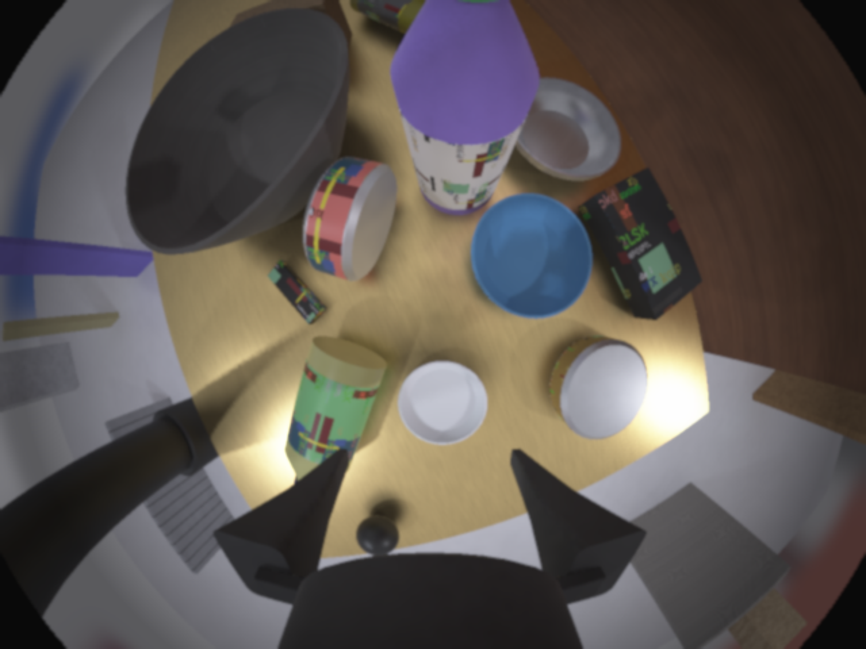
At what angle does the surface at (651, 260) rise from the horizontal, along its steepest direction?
Approx. 0°.
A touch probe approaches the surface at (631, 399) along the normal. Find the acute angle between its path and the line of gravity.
Approx. 0°.
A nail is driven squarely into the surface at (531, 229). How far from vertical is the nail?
Approx. 0°.
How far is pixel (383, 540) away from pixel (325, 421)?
Approx. 5.3 in.
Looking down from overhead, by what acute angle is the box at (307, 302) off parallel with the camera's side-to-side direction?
Approx. 45°.
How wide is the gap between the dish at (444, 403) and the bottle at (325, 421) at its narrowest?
Approx. 0.7 in.
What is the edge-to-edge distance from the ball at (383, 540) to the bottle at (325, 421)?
Approx. 1.8 in.
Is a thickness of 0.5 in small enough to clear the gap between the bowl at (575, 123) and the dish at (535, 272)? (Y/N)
Y.
